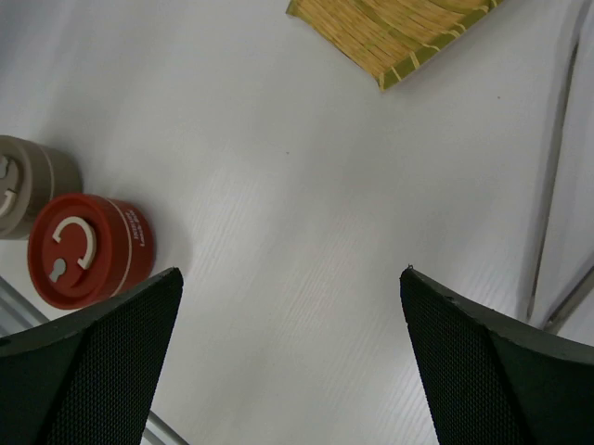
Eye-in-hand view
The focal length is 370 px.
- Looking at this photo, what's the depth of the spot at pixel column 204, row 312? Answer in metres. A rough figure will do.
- 0.37 m
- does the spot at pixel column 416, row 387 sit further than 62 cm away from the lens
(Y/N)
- N
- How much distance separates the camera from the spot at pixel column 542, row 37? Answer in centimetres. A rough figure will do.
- 28 cm
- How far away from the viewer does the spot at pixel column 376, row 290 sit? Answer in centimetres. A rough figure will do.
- 31 cm
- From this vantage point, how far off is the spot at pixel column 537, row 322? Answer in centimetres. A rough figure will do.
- 27 cm
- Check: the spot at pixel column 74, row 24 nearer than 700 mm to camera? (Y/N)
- Y
